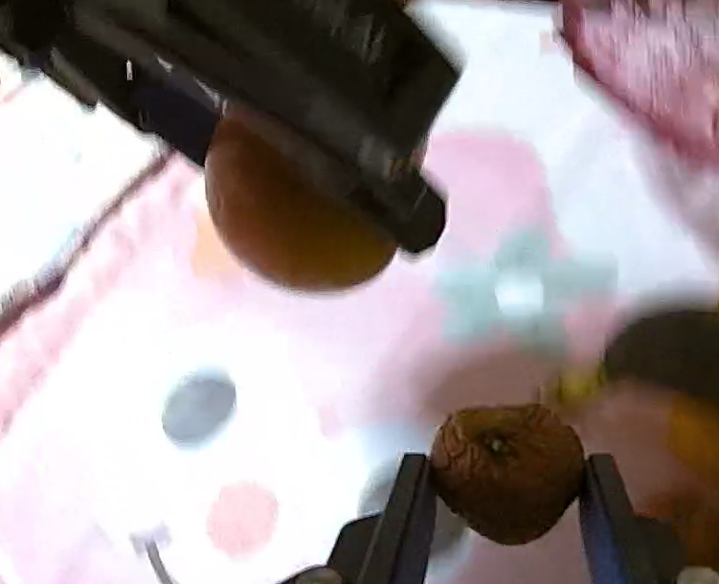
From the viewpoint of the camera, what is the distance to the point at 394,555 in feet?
0.283

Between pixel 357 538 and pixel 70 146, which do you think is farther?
pixel 70 146

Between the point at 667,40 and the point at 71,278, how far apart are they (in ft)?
1.929

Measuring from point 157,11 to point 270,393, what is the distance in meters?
0.195

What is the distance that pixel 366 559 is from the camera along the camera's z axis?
0.087 metres

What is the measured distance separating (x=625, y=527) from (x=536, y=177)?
234mm

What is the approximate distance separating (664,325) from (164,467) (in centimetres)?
21.2

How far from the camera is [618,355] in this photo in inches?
6.53

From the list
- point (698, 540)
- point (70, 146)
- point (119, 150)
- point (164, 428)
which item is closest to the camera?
point (698, 540)

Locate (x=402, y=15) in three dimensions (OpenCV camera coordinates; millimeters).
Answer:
(5, -43, 84)

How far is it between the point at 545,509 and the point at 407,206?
0.079m

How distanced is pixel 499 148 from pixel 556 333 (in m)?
0.126

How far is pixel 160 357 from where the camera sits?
0.942ft

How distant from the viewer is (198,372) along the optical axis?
273 mm

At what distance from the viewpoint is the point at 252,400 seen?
25.4 centimetres

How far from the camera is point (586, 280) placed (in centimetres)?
24.2

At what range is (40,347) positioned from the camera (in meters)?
0.532

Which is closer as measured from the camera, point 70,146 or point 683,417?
point 683,417

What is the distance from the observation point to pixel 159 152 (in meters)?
0.652

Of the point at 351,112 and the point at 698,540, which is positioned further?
the point at 698,540

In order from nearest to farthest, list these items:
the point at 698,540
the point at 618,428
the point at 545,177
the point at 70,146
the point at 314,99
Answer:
the point at 314,99
the point at 698,540
the point at 618,428
the point at 545,177
the point at 70,146

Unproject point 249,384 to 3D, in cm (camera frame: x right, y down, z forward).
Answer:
(-5.1, 4.1, 26.0)

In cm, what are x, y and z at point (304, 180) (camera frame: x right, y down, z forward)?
(-1.4, -2.7, 14.2)
